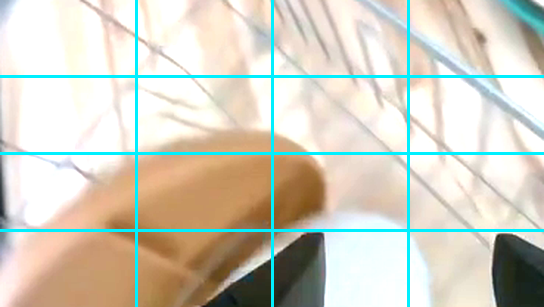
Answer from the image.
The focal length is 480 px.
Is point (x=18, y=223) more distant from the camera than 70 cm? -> no
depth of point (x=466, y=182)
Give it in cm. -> 29.2
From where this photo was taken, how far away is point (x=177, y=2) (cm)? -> 45.6
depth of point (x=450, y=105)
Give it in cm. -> 31.0
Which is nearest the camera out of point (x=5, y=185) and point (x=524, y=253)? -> point (x=524, y=253)
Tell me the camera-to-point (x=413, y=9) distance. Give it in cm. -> 34.1
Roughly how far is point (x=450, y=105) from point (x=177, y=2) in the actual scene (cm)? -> 27.1
